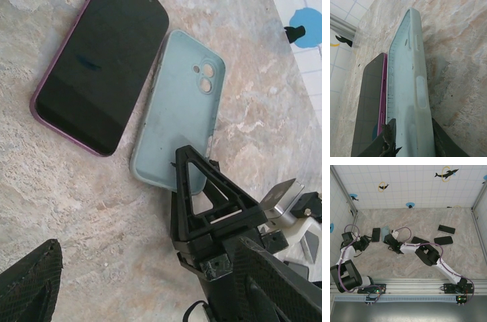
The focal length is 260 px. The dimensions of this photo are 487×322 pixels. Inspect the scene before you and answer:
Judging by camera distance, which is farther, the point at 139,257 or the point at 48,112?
the point at 139,257

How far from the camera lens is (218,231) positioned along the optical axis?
20.2cm

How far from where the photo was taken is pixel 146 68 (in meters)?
0.224

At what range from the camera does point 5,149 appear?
15.2 cm

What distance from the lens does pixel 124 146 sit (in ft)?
0.724

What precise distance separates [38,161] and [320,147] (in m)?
0.734

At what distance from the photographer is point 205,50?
0.289m

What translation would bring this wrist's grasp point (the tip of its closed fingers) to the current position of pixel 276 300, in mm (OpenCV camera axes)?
(34, 2, -27)

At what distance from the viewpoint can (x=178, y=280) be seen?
282mm

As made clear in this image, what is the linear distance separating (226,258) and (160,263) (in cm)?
9.0

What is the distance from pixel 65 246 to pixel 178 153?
4.69 inches

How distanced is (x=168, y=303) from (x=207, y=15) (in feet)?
1.053

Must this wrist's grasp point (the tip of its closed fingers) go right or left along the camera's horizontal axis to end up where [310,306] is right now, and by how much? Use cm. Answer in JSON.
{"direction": "right", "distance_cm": 3.6}

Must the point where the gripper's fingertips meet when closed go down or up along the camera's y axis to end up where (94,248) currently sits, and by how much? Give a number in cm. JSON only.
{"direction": "down", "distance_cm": 3.5}

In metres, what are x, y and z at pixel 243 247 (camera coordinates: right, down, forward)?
(0.027, 0.029, 0.089)

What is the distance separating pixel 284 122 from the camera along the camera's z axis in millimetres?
501

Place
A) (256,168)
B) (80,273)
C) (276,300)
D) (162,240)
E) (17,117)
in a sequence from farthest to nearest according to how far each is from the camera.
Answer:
1. (256,168)
2. (162,240)
3. (80,273)
4. (17,117)
5. (276,300)

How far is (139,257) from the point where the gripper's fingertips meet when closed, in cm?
15.4

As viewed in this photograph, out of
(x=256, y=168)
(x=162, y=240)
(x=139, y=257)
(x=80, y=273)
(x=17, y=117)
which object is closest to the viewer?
(x=17, y=117)

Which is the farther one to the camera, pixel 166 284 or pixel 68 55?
pixel 166 284

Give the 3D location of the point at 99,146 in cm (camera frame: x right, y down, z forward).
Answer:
(-4.6, -1.1, 19.3)

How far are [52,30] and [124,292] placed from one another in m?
0.213

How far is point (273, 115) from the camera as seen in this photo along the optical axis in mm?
462

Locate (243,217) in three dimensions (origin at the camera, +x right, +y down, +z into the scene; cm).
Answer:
(6.3, 4.3, 20.6)

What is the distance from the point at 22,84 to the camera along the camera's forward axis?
158mm

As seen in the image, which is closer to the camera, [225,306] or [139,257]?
[225,306]
